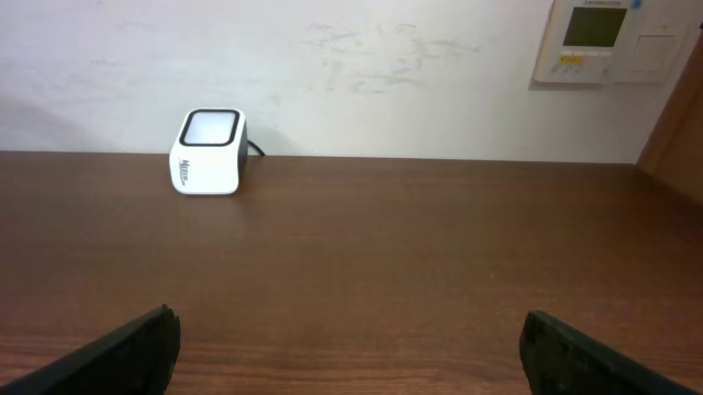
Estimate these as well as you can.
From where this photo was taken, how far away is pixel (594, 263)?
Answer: 39.1 centimeters
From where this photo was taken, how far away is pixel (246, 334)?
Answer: 29.3 centimeters
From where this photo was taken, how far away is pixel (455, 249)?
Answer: 40.3 centimeters
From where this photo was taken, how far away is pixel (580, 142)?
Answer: 62.5 centimeters
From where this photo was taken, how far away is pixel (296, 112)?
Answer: 59.0 centimeters
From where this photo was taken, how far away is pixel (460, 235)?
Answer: 43.0 centimeters
